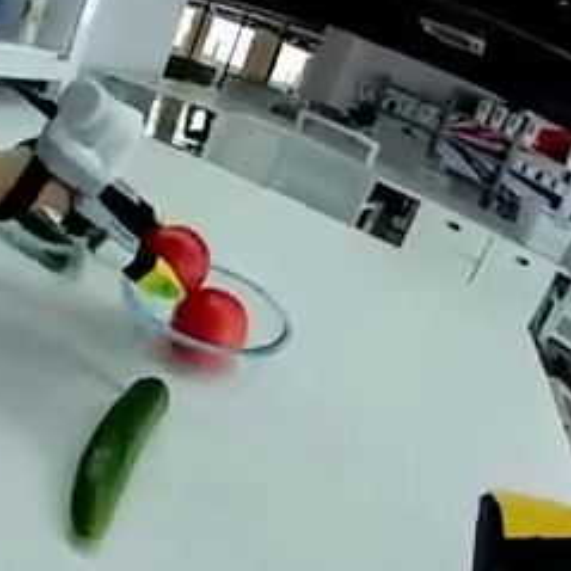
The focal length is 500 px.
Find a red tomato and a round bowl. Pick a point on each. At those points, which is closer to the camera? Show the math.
Red tomato: at (177, 247), depth: about 43.5 cm
Round bowl: at (263, 311), depth: about 50.7 cm
Compare the depths: 43.5 < 50.7
Closer: red tomato
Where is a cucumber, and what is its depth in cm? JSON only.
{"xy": [120, 438], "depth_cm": 31.8}
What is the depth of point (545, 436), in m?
0.549
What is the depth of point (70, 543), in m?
0.257
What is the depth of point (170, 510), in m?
0.309
